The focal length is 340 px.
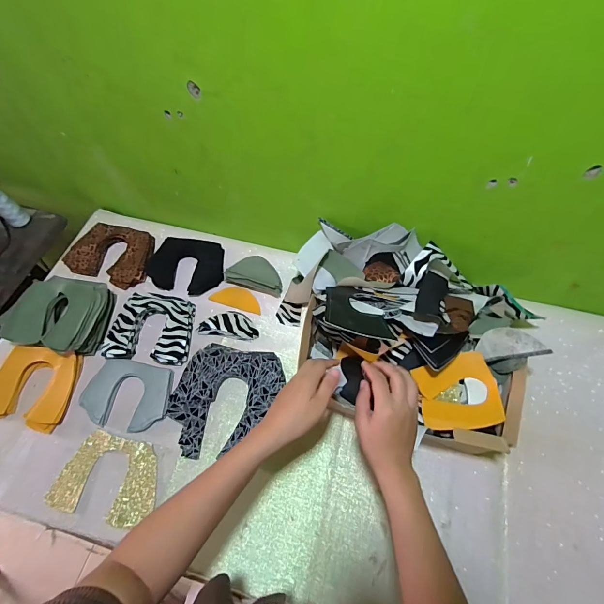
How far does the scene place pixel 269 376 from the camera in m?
0.613

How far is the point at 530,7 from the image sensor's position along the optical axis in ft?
1.103

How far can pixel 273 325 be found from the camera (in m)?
0.687

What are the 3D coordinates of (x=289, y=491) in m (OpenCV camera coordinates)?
(-0.021, 0.304, 0.550)

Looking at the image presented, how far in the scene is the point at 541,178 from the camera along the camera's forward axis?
0.475m

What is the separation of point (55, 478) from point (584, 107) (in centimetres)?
90.4

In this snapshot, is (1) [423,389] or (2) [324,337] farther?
(2) [324,337]

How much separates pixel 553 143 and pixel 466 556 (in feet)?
1.910

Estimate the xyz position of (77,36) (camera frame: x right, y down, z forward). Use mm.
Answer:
(-320, -378, 488)

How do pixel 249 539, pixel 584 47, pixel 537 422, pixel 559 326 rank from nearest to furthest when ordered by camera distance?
pixel 584 47, pixel 249 539, pixel 537 422, pixel 559 326

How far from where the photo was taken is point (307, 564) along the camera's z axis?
0.505 metres

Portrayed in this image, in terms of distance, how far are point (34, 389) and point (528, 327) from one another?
0.945 meters

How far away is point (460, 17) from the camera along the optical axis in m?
0.358

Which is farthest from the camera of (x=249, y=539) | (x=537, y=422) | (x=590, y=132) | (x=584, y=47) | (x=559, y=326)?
(x=559, y=326)

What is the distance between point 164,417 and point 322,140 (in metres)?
0.532

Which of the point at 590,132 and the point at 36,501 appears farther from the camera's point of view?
the point at 36,501

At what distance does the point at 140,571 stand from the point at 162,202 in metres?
0.662

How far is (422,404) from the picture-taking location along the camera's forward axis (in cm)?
53.5

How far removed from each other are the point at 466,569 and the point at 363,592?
153 mm

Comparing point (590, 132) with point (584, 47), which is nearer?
point (584, 47)

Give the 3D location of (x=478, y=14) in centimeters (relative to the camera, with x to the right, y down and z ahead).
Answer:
(18.1, -29.4, 35.1)

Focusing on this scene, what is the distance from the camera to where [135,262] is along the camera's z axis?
0.738 m

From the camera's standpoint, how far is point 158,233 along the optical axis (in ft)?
2.616
